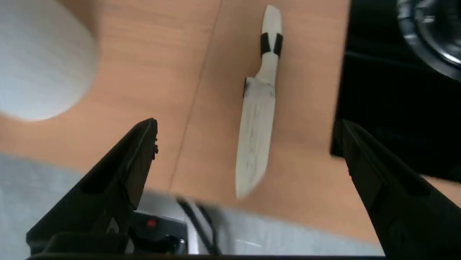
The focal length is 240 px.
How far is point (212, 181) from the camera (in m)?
0.312
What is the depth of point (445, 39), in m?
0.341
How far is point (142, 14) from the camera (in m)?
0.374
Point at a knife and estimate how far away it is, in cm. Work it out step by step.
Location: (258, 123)
Endpoints: (242, 100), (275, 104)
Apparent size = √((275 - 242)² + (104 - 100)²) = 33 px
Physical size ≈ 4.7 cm
Distance from the camera = focal length · physical size / apparent size = 240 · 4.7 / 33 = 34.2 cm
